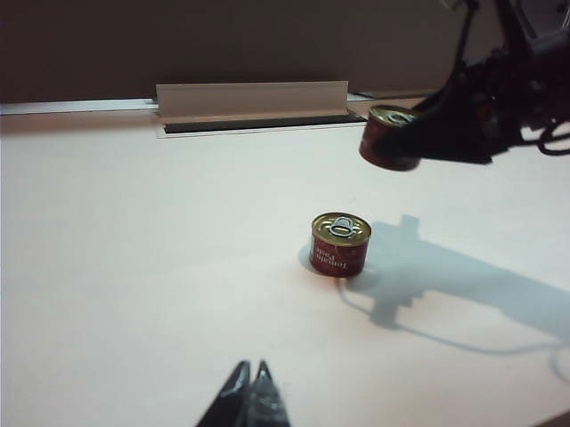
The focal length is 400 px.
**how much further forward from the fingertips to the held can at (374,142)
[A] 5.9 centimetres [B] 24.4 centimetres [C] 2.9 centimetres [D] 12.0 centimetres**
B

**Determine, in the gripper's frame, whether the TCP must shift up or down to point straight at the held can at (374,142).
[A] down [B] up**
A

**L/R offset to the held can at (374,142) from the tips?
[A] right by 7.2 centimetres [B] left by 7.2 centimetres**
A

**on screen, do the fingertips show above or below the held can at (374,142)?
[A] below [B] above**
A

